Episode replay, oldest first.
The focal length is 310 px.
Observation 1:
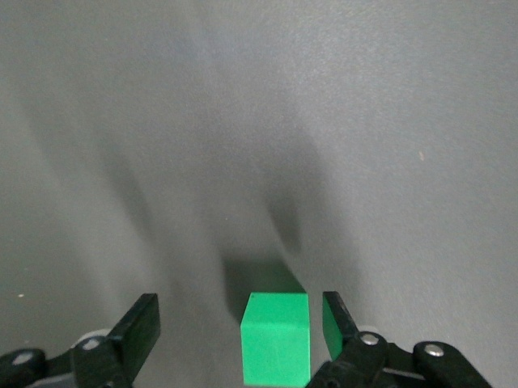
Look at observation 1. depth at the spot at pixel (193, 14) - 17 cm
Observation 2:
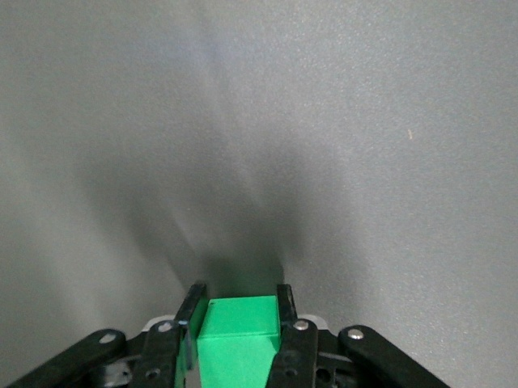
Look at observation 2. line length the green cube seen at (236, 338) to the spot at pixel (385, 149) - 11 cm
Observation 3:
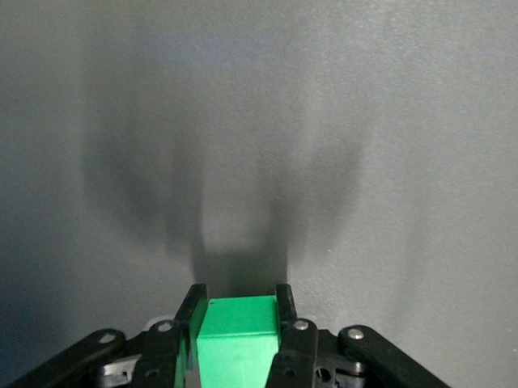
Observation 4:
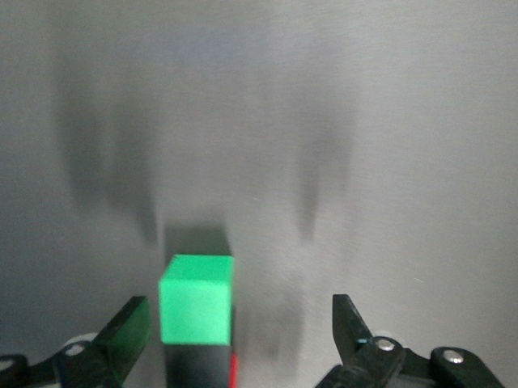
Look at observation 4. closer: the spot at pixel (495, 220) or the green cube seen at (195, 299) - The green cube seen at (195, 299)
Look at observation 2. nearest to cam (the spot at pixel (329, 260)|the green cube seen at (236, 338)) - The green cube seen at (236, 338)
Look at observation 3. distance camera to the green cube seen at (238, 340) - 13 cm
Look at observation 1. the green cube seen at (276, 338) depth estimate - 15 cm
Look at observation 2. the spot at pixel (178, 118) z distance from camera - 15 cm
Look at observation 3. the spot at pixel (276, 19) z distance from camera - 14 cm
